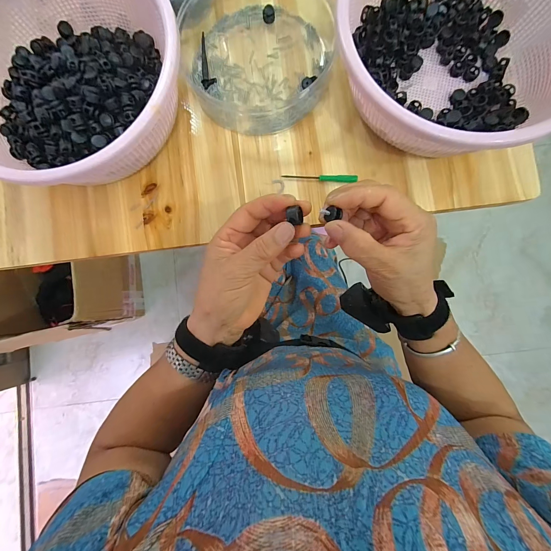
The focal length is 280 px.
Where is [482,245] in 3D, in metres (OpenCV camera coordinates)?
(0.857, -0.123, 1.156)

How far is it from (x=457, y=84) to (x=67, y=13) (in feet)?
1.884

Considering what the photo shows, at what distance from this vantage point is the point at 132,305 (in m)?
1.072

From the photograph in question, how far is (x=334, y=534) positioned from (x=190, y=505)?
0.276 feet

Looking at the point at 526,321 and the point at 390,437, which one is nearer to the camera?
the point at 390,437

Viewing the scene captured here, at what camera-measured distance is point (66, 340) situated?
113.0 centimetres

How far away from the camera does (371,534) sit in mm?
145

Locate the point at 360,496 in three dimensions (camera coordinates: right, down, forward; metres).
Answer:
(0.050, 0.130, 0.163)

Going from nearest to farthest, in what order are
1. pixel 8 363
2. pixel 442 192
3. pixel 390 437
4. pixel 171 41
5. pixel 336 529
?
pixel 336 529 → pixel 390 437 → pixel 171 41 → pixel 442 192 → pixel 8 363

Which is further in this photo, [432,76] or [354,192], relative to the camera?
[432,76]

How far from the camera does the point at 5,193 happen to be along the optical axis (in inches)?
15.38

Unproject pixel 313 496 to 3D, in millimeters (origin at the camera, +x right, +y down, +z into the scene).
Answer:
(22, 130, 164)

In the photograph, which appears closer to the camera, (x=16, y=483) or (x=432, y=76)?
(x=432, y=76)

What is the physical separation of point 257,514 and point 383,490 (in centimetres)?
7.6

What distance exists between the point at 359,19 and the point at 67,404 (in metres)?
1.499

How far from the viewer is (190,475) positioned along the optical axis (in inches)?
7.15

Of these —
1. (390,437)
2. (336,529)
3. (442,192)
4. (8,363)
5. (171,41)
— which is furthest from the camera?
(8,363)

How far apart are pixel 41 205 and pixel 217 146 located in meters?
0.261

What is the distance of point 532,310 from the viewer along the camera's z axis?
44.26 inches

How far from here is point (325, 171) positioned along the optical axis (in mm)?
375

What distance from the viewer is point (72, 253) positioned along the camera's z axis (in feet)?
1.250

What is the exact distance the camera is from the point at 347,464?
0.183 meters

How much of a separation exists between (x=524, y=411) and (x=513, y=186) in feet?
4.016
